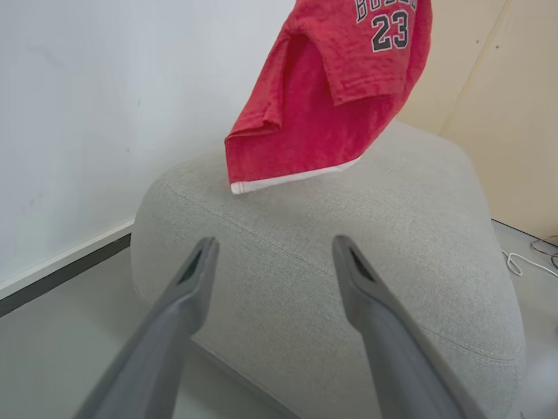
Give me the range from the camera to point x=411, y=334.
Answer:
66 millimeters
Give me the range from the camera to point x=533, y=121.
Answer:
1249 millimeters
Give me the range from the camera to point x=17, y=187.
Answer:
427 millimeters
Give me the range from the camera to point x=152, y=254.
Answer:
404 millimeters
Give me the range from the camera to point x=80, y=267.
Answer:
598 millimeters
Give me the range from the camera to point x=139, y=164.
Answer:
636 millimeters
